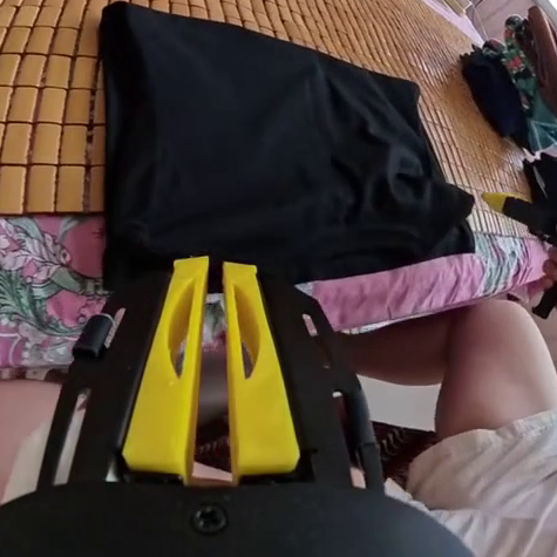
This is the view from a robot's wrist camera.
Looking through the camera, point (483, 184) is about 643 mm away.
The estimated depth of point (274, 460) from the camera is 63 mm.
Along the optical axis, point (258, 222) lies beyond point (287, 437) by 238 mm.
